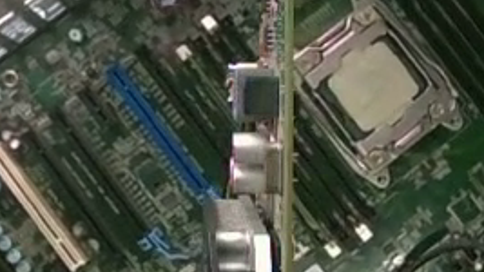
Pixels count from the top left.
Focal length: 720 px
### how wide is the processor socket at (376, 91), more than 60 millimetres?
yes

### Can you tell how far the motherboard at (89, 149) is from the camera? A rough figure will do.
42 centimetres

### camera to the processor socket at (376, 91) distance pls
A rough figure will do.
42 centimetres

